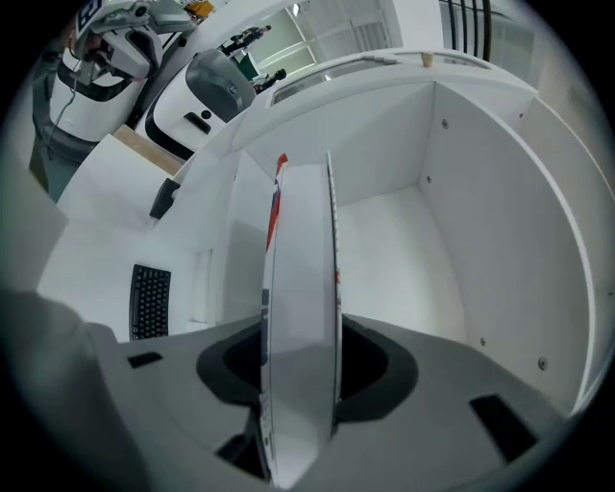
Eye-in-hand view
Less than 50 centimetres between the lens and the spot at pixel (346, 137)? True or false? true
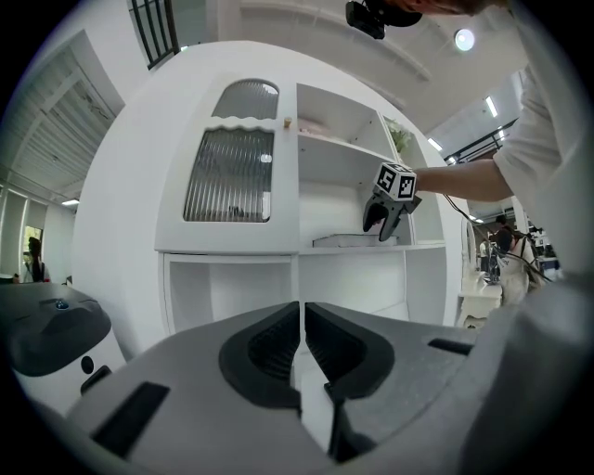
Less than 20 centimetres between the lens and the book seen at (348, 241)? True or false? false
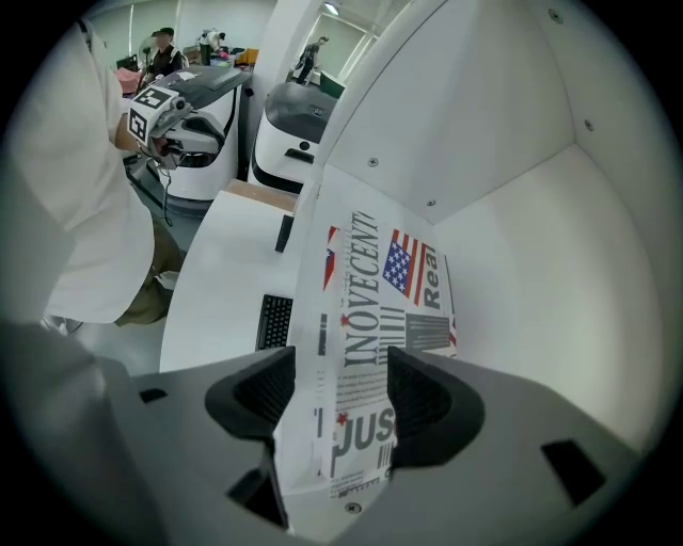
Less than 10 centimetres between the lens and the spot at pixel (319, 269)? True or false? false
